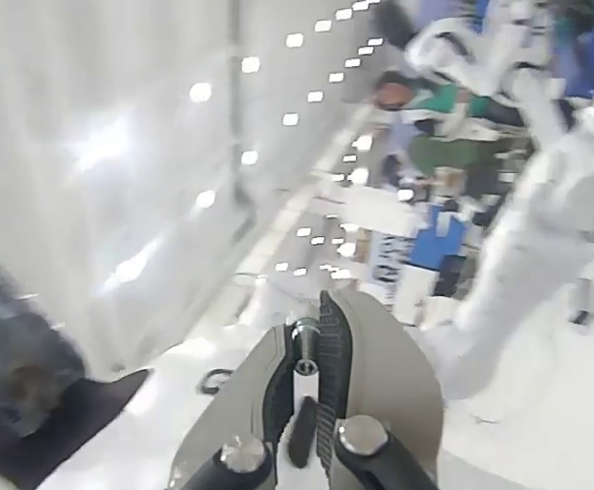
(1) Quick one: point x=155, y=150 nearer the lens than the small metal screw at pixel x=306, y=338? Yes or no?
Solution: No
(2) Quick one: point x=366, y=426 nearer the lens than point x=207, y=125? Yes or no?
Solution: Yes
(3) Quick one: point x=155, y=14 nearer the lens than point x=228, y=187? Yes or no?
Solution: Yes
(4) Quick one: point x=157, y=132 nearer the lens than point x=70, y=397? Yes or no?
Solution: No
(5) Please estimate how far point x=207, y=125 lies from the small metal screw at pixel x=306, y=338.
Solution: 5.64 m
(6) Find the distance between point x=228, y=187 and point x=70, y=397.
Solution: 5.69 m
